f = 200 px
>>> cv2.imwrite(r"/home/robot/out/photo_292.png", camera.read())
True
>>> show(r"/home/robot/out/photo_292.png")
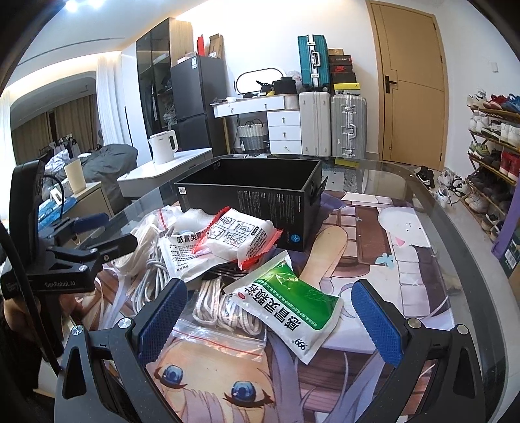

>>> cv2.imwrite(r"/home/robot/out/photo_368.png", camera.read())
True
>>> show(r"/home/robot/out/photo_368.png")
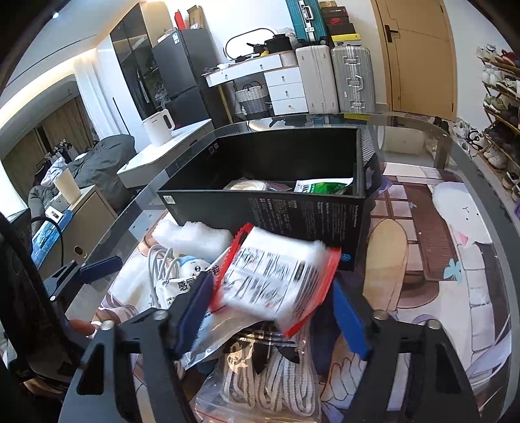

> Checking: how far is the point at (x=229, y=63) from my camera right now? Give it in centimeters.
151.1 centimetres
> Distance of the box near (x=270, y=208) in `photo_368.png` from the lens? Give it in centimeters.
13.1 centimetres
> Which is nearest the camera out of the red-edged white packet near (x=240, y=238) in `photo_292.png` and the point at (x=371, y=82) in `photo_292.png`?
the red-edged white packet near (x=240, y=238) in `photo_292.png`
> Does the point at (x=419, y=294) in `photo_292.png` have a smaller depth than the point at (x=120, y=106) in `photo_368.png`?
yes
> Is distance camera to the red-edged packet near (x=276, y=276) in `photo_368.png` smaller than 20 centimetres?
yes
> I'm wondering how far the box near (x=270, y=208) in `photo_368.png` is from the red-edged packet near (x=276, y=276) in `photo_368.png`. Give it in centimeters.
4.7 centimetres
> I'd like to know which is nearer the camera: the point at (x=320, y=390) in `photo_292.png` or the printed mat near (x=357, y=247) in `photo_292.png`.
the point at (x=320, y=390) in `photo_292.png`
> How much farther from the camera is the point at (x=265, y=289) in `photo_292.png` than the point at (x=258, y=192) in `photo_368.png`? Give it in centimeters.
2.3 centimetres
